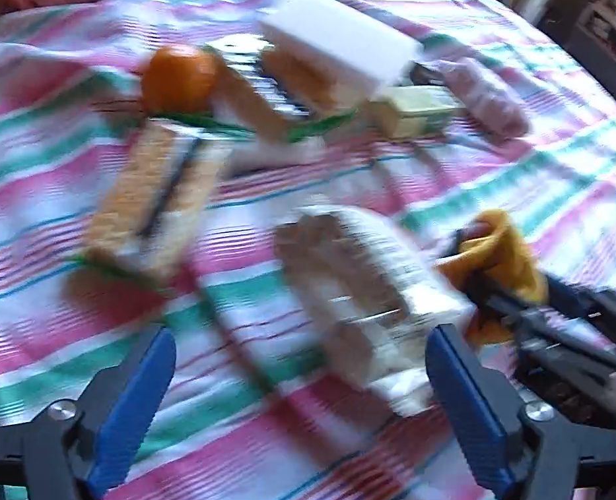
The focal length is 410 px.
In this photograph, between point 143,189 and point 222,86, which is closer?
point 143,189

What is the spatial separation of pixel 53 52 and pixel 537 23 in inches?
96.93

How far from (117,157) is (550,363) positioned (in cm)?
24.0

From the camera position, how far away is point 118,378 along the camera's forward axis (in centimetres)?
8.9

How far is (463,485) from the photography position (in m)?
0.172

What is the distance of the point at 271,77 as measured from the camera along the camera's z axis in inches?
9.25

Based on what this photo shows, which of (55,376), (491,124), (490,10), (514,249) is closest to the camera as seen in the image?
(55,376)

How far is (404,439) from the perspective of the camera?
0.586 feet

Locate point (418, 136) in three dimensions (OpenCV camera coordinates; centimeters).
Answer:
(8.7, -8.7, 30.0)

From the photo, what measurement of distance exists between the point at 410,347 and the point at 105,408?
10.9 centimetres

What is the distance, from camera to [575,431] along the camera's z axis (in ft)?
0.228

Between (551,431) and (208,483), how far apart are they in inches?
5.35

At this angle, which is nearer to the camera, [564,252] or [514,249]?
[514,249]

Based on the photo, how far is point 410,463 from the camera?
6.80 inches

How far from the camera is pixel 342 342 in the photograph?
16.3 cm

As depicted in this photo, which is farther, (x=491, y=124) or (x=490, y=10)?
(x=490, y=10)

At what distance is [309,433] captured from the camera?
169mm

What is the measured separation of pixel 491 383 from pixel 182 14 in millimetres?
366

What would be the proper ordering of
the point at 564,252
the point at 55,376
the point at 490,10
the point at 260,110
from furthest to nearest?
the point at 490,10 > the point at 564,252 > the point at 260,110 > the point at 55,376

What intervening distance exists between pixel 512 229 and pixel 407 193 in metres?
0.096

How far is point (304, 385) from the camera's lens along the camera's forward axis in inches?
7.07

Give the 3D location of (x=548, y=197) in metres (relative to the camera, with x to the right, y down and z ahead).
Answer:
(0.213, -0.042, 0.312)

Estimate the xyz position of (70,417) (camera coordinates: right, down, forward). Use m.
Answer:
(-0.051, 0.038, 0.072)
